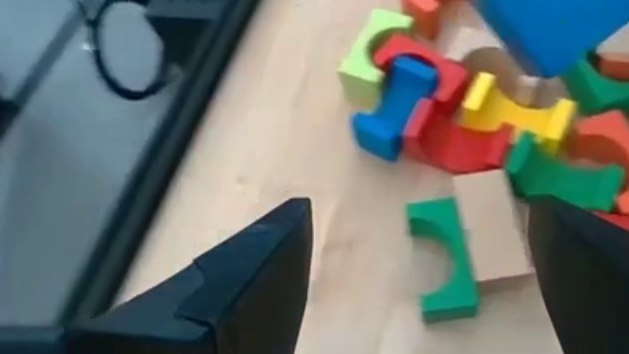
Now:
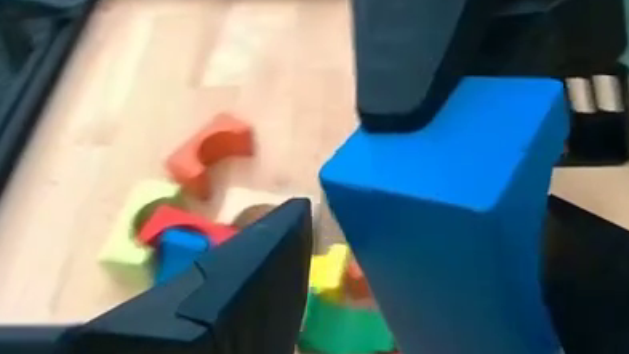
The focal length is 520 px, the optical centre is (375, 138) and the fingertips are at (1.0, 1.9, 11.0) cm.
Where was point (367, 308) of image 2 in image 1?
[586, 168]
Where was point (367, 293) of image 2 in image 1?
[588, 155]
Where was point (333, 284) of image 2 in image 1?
[556, 136]
